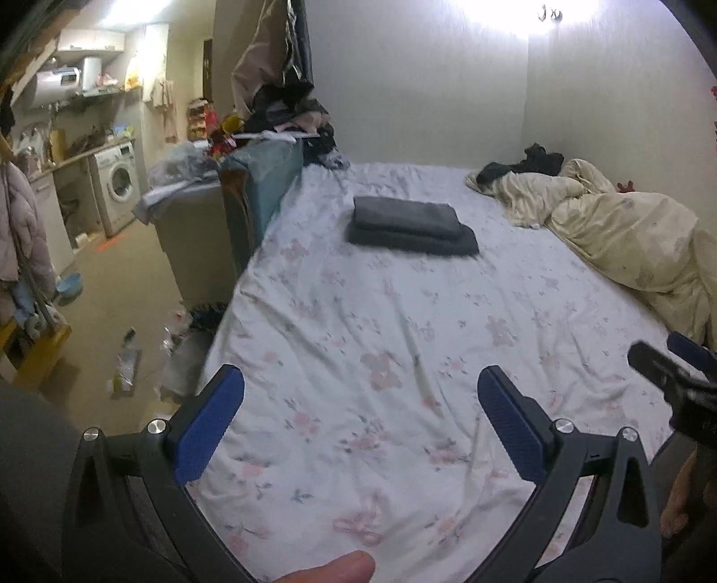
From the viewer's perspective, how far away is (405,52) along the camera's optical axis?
1.209m

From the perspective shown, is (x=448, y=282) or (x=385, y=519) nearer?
(x=385, y=519)

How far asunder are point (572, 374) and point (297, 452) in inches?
16.60

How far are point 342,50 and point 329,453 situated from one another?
184.3 cm

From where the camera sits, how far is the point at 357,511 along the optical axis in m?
0.199

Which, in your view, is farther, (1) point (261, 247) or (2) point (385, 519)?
(1) point (261, 247)

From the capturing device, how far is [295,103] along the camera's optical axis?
966 mm

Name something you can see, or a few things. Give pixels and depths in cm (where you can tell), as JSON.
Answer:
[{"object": "floral bed sheet", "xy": [381, 337], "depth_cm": 40.5}, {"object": "washing machine", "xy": [116, 182]}, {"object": "teal headboard-like panel", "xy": [260, 184], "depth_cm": 53.6}, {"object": "crumpled cream duvet", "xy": [627, 238]}]

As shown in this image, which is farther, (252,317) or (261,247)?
(261,247)

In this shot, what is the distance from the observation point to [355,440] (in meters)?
0.266

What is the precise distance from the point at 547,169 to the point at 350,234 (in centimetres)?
118.3

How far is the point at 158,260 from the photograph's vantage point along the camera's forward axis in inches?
56.06

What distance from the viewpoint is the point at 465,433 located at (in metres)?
0.277

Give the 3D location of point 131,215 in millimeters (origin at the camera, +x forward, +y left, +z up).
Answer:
(1956, 2254, 710)

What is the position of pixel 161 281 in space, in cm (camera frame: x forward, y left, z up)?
(124.2, 109.6, 3.6)

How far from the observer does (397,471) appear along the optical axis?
24.0 centimetres

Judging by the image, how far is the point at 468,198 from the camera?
3.521 feet

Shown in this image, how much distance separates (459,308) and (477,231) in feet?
1.217
